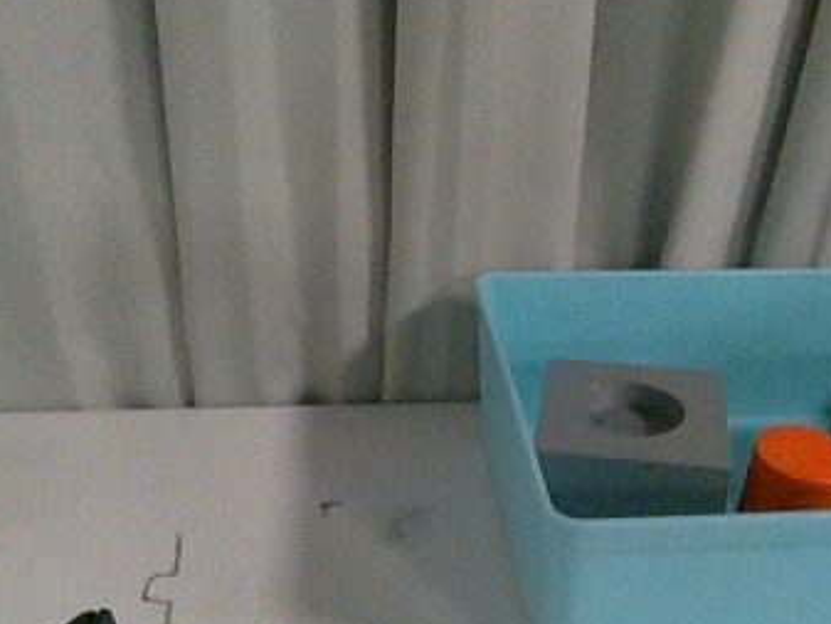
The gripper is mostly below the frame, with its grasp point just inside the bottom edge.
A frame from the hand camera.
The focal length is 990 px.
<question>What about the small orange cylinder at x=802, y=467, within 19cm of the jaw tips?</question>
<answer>Nope.</answer>
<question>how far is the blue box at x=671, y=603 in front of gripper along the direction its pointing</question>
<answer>Still 22cm.</answer>
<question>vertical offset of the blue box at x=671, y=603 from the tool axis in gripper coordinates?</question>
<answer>For the arm to point straight at the blue box at x=671, y=603, its up/down shift in the gripper's own frame is 19cm down.</answer>
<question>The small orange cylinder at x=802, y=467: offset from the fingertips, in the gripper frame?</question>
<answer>It's 17cm to the right, 17cm down and 29cm forward.</answer>
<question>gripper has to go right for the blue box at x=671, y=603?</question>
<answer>Yep.</answer>
